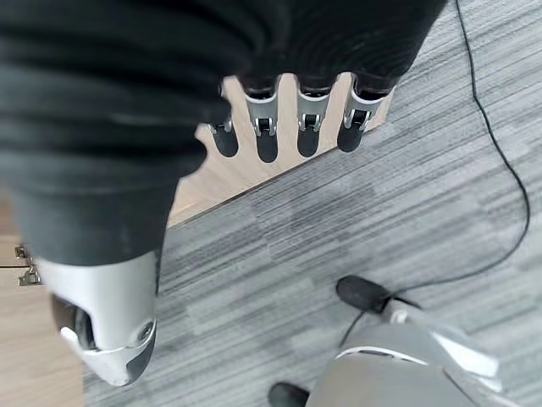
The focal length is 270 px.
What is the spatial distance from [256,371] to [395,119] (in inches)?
26.54

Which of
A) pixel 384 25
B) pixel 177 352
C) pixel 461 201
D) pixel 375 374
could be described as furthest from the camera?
pixel 177 352

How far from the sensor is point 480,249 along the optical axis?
0.56 metres

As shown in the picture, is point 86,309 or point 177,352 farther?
point 177,352

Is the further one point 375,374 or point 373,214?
point 373,214

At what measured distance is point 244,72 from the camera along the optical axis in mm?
71

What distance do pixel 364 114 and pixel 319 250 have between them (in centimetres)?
51.0

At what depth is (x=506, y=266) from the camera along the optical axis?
21.50 inches

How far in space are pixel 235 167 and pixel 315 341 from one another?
0.43 meters

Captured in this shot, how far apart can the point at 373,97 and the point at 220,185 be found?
46.2cm

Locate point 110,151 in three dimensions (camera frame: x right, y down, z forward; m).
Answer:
(-0.029, -0.013, 0.052)

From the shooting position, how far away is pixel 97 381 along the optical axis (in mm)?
713

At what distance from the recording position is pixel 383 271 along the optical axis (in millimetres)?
596

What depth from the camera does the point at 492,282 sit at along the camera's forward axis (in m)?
0.55

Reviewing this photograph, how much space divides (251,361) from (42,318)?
18.58 inches

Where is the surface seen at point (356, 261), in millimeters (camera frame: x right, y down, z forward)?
(226, 104, 610)

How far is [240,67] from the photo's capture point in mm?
66

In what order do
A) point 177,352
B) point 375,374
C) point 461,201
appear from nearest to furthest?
1. point 375,374
2. point 461,201
3. point 177,352

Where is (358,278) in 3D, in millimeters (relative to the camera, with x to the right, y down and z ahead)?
(227, 141, 603)

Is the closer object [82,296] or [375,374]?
[82,296]

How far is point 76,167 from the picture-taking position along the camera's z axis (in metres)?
0.05

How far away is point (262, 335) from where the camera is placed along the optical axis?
0.64 m

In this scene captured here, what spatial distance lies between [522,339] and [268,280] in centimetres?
52.7
